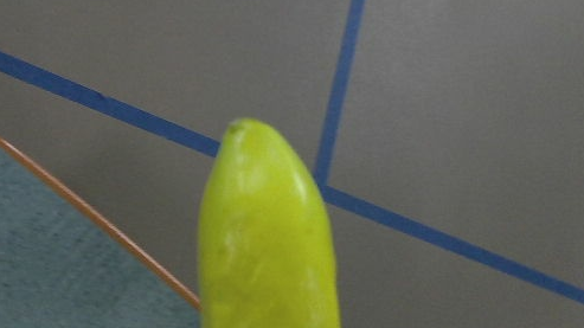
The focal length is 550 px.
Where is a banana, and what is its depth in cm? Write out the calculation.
Position in the image: (271, 297)
Opposite edges: (199, 287), (336, 283)
Apparent size = sqrt((336 - 199)^2 + (287 - 283)^2) = 137 px
Real size ≈ 3.6 cm
Depth = focal length * real size / apparent size = 550 * 3.6 / 137 = 14.5 cm
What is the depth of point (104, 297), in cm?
22.7
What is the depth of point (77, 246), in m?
0.228
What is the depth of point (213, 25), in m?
0.330
